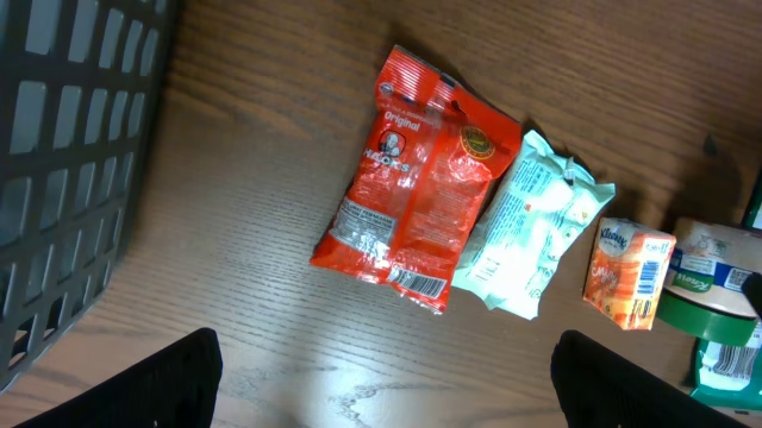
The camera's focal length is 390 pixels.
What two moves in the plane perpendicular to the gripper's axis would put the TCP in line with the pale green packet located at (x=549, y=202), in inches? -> 4.8 inches right, 1.8 inches down
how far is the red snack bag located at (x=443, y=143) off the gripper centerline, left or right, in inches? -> 1.6 inches right
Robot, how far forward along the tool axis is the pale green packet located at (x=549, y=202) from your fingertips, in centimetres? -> 18.8 centimetres
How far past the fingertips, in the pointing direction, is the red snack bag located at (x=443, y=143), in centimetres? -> 18.4 centimetres
